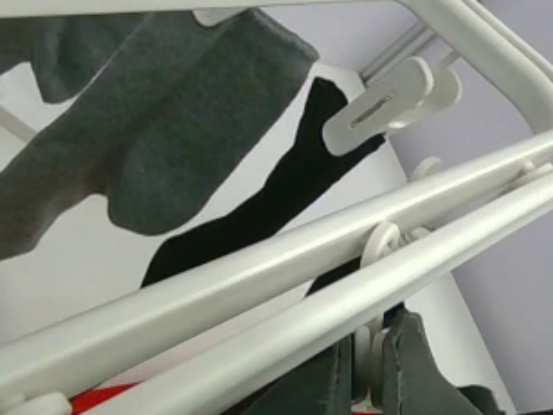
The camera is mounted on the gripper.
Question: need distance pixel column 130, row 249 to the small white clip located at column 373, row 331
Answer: 22.4in

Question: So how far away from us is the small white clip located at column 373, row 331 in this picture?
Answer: 5.0in

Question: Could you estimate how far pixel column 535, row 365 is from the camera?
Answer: 37.4in

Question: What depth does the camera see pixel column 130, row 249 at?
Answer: 26.7in

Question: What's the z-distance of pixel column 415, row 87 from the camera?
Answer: 9.4in

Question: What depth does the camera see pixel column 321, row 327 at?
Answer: 4.6in

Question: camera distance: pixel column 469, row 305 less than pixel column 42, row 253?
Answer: nope

